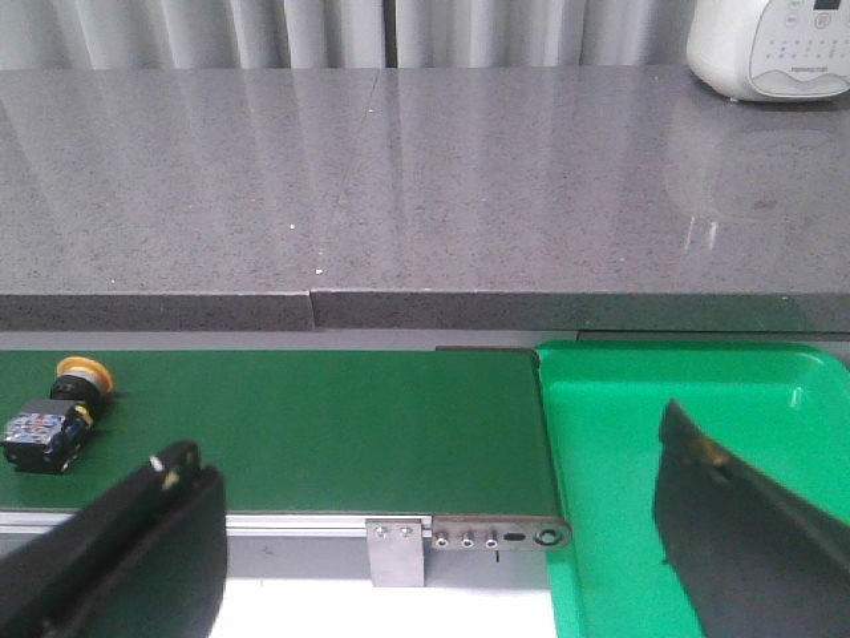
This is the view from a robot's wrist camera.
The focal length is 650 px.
If I nudge the gripper to the left, will it move away from the bright green board seen at (393, 432)?
[1] No [2] Yes
1
If the goal is clearance from the metal bracket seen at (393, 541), is the correct sideways move for the gripper right or left?
[1] right [2] left
1
Moving the bright green board seen at (393, 432) toward the metal bracket: up or down, as seen in the picture?
[1] up [2] down
2
Is a 30 centimeters forward movement of the gripper going to overshoot the metal bracket with the fingertips?
[1] Yes [2] No
1
